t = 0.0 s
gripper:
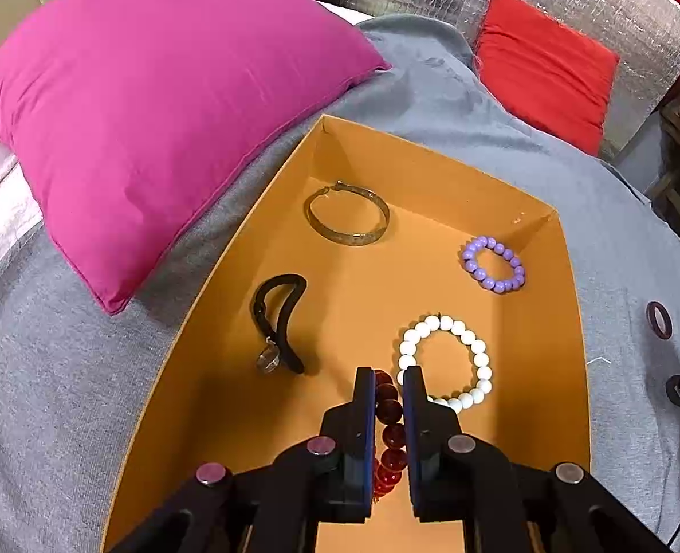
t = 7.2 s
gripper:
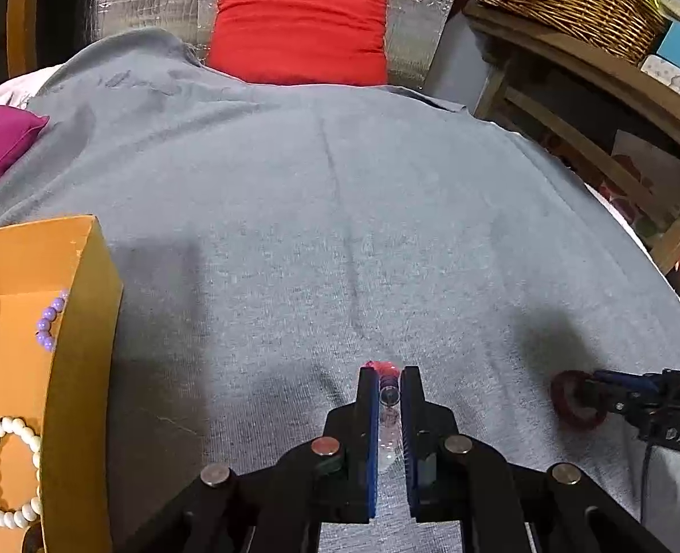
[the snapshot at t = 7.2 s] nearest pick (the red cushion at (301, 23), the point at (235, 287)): the point at (235, 287)
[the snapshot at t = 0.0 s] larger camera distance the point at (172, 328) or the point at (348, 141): the point at (348, 141)
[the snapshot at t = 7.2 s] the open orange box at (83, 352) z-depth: 14.0 centimeters
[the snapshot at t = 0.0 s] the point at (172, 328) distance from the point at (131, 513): 11.0 centimeters
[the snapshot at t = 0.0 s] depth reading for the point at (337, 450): 7.8 centimeters
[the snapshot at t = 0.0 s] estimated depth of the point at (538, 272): 24.0 centimeters
